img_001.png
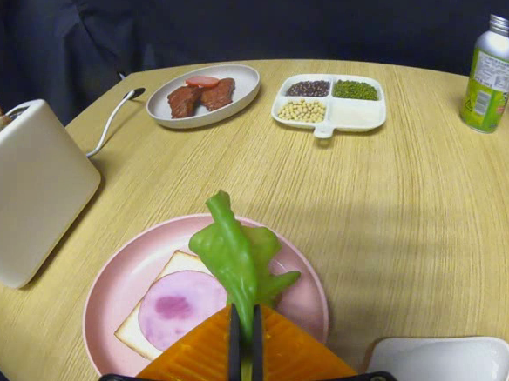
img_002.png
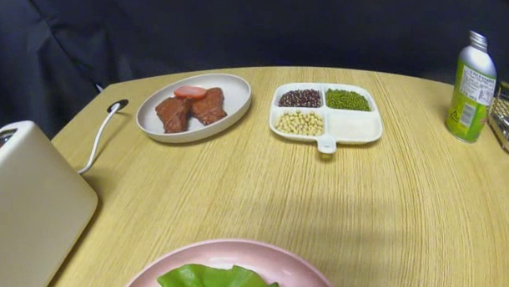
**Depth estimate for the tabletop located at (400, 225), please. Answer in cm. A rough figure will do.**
Around 25 cm.

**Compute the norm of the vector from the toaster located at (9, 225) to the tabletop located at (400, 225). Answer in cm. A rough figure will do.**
Around 40 cm.

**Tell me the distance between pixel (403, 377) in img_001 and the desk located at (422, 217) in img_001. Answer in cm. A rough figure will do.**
Around 17 cm.

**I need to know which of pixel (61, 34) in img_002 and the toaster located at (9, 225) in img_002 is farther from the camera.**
Pixel (61, 34) in img_002.

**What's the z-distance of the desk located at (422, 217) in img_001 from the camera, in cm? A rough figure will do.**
Around 24 cm.

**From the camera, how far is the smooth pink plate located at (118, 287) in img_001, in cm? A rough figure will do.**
Around 23 cm.

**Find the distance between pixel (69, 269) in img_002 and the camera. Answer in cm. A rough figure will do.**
Around 24 cm.

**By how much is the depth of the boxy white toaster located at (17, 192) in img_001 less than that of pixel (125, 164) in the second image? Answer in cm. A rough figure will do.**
16 cm.

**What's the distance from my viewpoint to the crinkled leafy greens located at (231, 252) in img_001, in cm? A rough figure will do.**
Around 16 cm.

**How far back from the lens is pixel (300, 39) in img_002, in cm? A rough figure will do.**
Around 64 cm.

